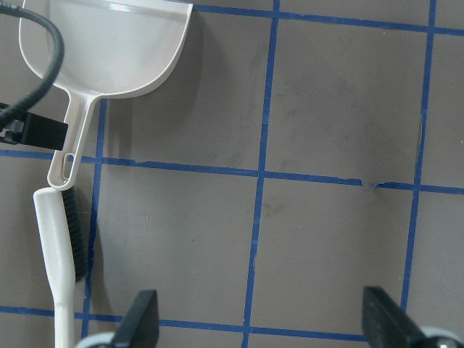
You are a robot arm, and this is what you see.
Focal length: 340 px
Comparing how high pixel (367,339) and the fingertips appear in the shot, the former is lower.
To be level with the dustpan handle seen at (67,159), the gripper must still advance 301 millimeters.
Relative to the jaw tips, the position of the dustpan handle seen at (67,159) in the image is higher.
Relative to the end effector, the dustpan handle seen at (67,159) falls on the left.
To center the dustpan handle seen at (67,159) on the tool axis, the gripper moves 239 millimeters to the left and 50 millimeters up.
